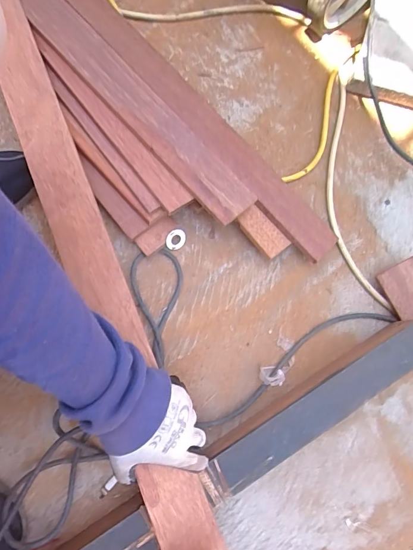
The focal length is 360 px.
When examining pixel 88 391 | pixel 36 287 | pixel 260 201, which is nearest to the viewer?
pixel 36 287

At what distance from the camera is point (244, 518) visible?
465 mm

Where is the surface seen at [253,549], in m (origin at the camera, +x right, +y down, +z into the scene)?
(0.061, 0.352, 0.458)

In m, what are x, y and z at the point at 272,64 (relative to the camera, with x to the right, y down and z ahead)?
(0.111, -0.357, 0.605)

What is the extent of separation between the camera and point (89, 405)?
321 millimetres

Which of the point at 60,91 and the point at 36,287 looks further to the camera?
the point at 60,91

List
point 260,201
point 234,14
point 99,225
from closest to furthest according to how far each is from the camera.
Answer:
1. point 99,225
2. point 260,201
3. point 234,14

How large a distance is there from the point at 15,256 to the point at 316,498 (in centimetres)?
47.7

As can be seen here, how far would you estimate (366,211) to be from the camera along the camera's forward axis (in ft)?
1.839

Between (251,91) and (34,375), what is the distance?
21.15 inches

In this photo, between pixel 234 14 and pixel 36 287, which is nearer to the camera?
pixel 36 287

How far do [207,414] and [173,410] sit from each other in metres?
0.127

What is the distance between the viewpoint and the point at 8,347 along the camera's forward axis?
0.821 ft

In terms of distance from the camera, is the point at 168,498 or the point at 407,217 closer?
the point at 168,498

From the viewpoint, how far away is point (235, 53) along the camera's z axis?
607 millimetres

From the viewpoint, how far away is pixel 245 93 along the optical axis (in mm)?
592

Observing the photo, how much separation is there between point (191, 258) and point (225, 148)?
17.0 centimetres

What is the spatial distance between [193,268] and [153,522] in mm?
316

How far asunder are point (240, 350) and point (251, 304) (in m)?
0.068

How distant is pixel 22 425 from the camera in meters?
0.481

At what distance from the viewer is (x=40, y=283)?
251 mm

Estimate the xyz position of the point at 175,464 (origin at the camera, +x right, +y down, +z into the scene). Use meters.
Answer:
(-0.032, 0.199, 0.375)

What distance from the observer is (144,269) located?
0.527 meters
